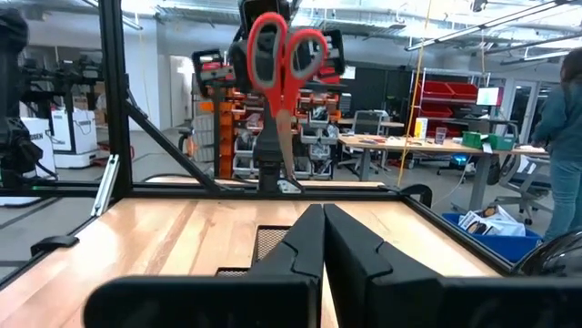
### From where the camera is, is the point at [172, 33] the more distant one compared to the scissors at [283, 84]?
Yes

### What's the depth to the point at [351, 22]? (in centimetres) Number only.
467.9

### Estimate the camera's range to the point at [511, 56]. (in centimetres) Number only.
496.0

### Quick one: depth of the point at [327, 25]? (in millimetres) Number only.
4747

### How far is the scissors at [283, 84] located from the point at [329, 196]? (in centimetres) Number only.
51.9

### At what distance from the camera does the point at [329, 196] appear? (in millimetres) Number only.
772

